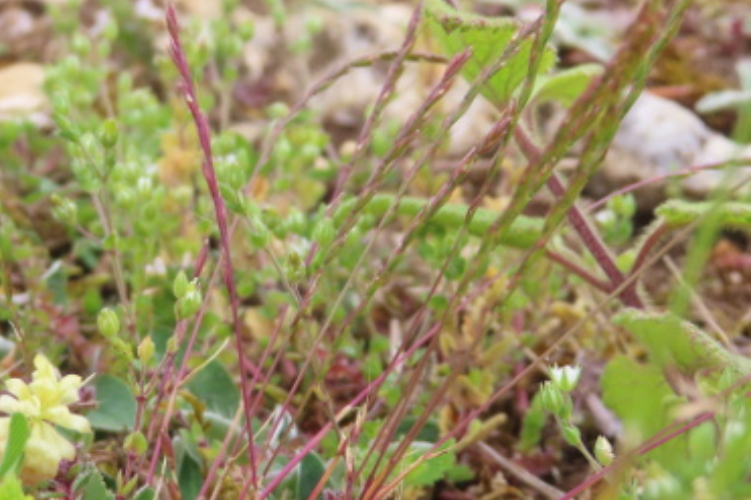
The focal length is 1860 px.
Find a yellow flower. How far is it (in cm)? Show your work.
Position in the image: (41, 420)
Edges: (29, 484), (49, 361)
Size in pixels = √((49 - 29)² + (484 - 361)²) = 125 px
Physical size ≈ 1.4 cm
Depth = focal length · physical size / size in pixels = 1860 · 1.4 / 125 = 20.8 cm
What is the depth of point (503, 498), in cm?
25.6
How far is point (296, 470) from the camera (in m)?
0.243
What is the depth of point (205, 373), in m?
0.257
